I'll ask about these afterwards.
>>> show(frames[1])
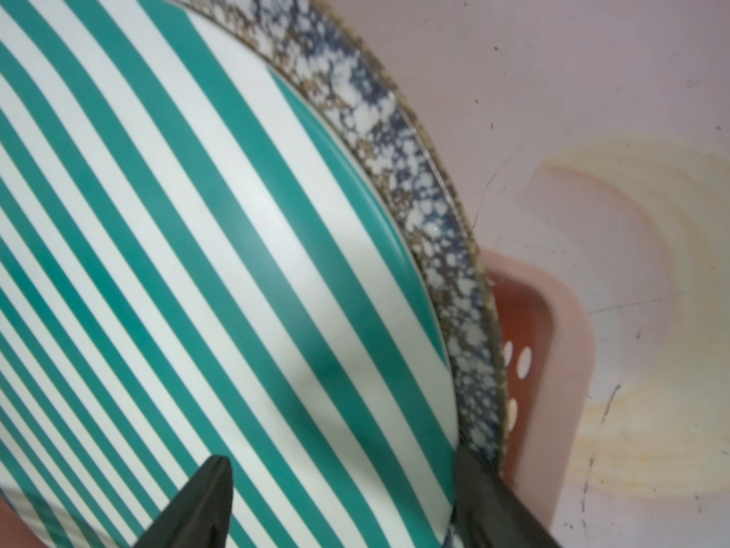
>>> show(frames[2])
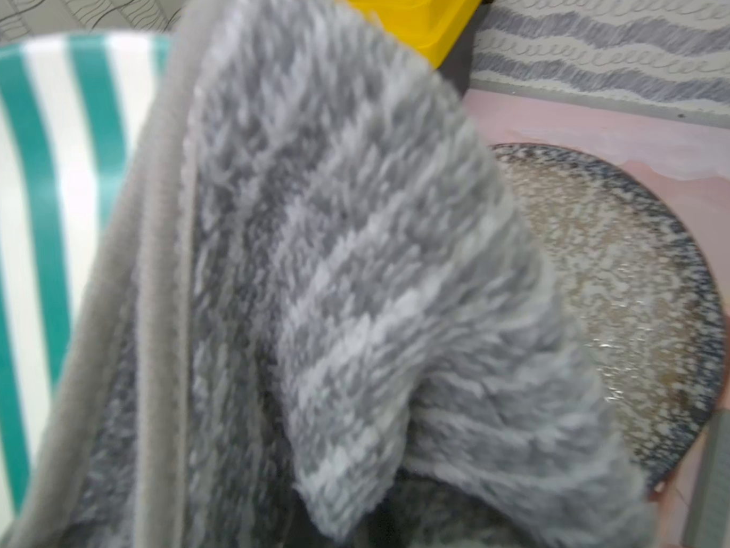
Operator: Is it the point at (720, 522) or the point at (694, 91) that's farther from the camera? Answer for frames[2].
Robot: The point at (694, 91)
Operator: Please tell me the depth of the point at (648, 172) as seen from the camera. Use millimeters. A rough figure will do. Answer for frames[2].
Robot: 421 millimeters
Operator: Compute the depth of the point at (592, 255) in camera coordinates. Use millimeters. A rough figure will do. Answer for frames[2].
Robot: 294 millimeters
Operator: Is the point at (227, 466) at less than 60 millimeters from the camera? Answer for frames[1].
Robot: No
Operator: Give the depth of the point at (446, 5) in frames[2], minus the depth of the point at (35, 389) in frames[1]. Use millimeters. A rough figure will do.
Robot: 202 millimeters
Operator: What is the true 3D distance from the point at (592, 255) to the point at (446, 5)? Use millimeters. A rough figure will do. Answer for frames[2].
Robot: 254 millimeters
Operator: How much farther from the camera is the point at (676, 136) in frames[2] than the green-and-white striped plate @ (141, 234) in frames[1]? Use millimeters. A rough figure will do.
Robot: 335 millimeters
